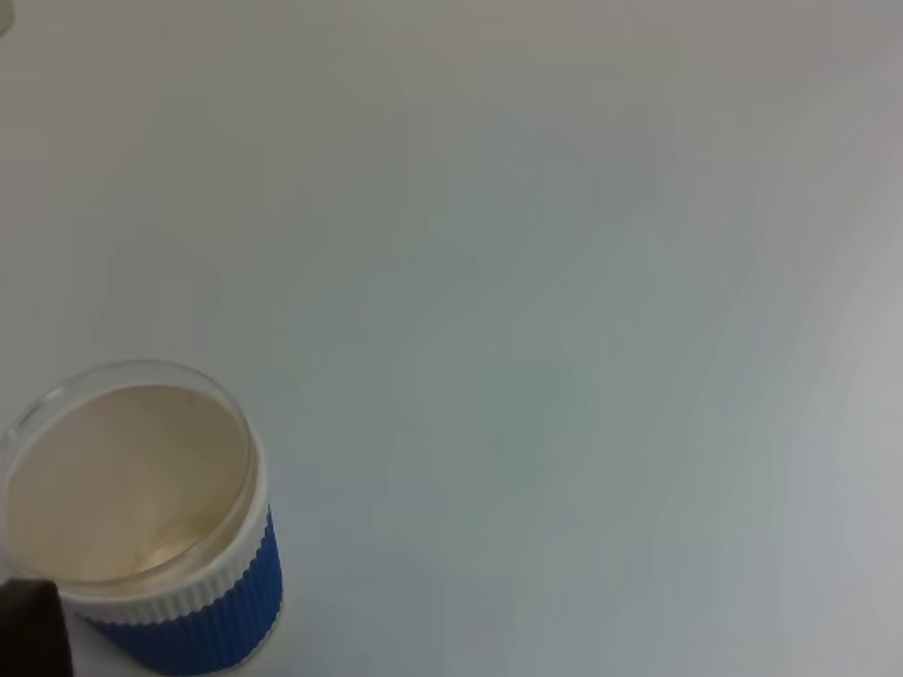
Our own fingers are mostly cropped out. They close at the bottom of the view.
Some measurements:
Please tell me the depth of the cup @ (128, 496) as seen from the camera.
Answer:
30.2 cm
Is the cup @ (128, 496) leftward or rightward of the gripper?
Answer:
left
